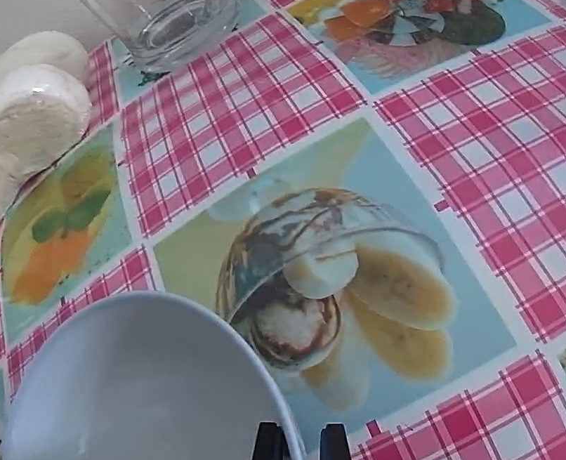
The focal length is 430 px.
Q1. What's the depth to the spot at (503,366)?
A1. 121 millimetres

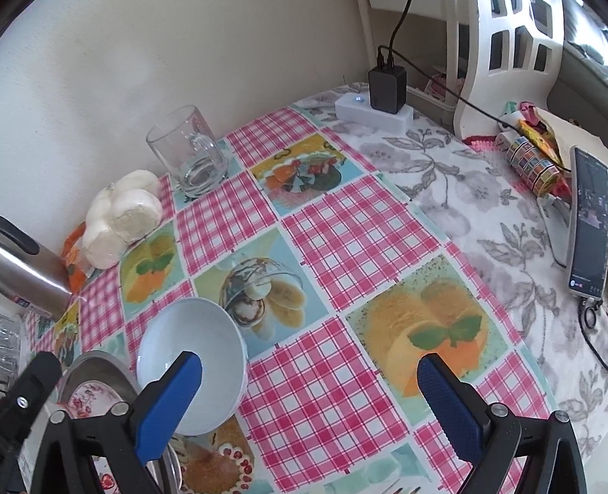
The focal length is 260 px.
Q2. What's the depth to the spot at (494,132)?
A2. 310 millimetres

